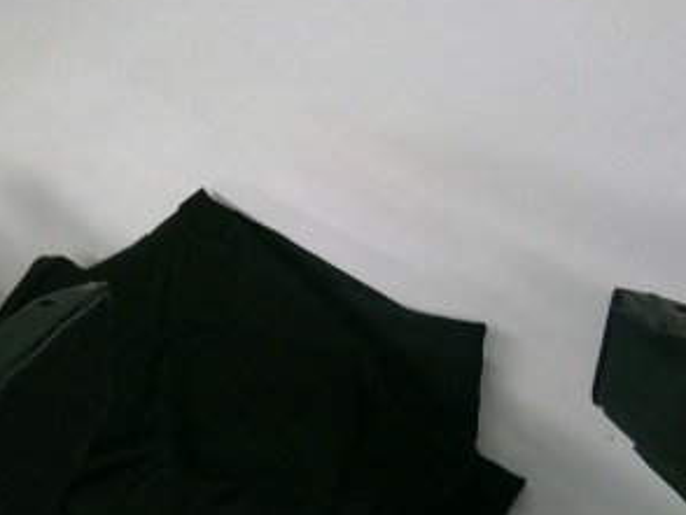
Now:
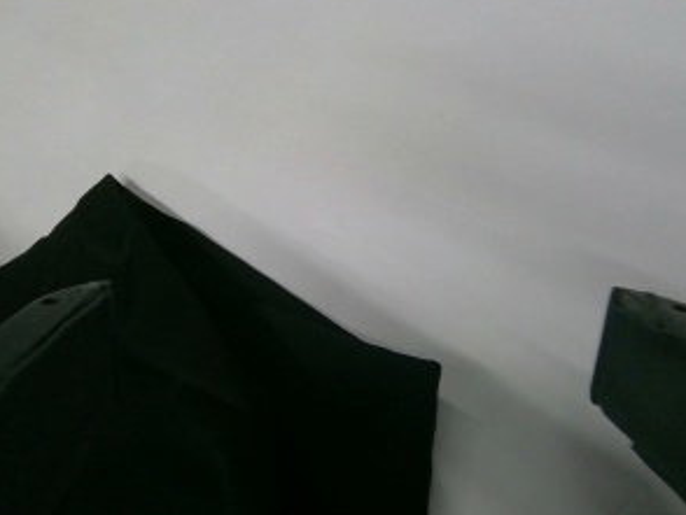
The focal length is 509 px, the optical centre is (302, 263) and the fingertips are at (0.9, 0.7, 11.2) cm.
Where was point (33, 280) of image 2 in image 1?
[146, 268]
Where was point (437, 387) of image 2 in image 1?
[482, 344]
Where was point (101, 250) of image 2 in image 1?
[205, 244]
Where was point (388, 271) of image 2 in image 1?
[439, 266]
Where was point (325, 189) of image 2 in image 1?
[386, 206]
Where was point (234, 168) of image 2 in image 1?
[309, 188]
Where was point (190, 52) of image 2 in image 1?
[267, 97]
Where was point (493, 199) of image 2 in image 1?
[519, 217]
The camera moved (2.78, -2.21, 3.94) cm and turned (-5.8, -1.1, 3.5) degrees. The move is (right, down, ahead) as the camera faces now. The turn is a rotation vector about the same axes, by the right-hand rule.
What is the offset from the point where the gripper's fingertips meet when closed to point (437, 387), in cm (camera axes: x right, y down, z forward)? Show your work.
Match in image 1: (482, 344)
Lens distortion: small
Corrected for the turn = (482, 344) rotated by (5.8, 1.1, -3.5) degrees = (494, 281)
Disparity in y = 281 − 387 = -106 px
Pixels from centre = 281 − 263 = 18 px
Depth = (focal length × move down − pixels from centre × move ahead) / disparity = (509 × (-2.21) − 18 × 3.94) / (-106) = (-1124.89 − 70.92) / (-106) = -1195.81 / (-106) = 11.3 cm
Right of the camera = (x − centre x) × depth / focal length = (437 − 302) × 11.3 / 509 = 3.0 cm
Down from the camera = (y − centre y) × depth / focal length = (387 − 263) × 11.3 / 509 = 2.8 cm
Offset = (right, down, depth) − fingertips = (3.0, 2.8, 11.3) − (0.9, 0.7, 11.2) = (2.1, 2.1, 0.1) cm
Between the fingers? no
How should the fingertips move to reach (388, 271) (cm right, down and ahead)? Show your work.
Match in image 1: (439, 266)
Lens distortion: small
Corrected for the turn = (439, 266) rotated by (5.8, 1.1, -3.5) degrees = (449, 205)
Disparity in y = 205 − 271 = -66 px
Pixels from centre = 205 − 263 = -58 px
Depth = (focal length × move down − pixels from centre × move ahead) / disparity = (509 × (-2.21) − (-58) × 3.94) / (-66) = (-1124.89 − (-228.52)) / (-66) = -896.37 / (-66) = 13.6 cm
Right of the camera = (x − centre x) × depth / focal length = (388 − 302) × 13.6 / 509 = 2.3 cm
Down from the camera = (y − centre y) × depth / focal length = (271 − 263) × 13.6 / 509 = 0.2 cm
Offset = (right, down, depth) − fingertips = (2.3, 0.2, 13.6) − (0.9, 0.7, 11.2) = (1.4, -0.5, 2.4) cm
Between the fingers? no
